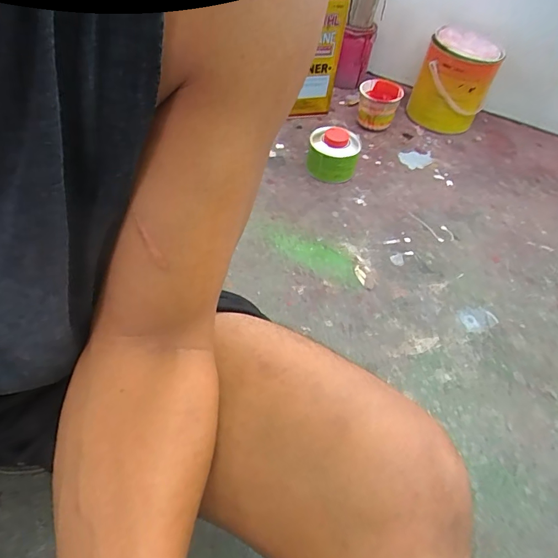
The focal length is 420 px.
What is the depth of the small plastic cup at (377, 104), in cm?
94.3
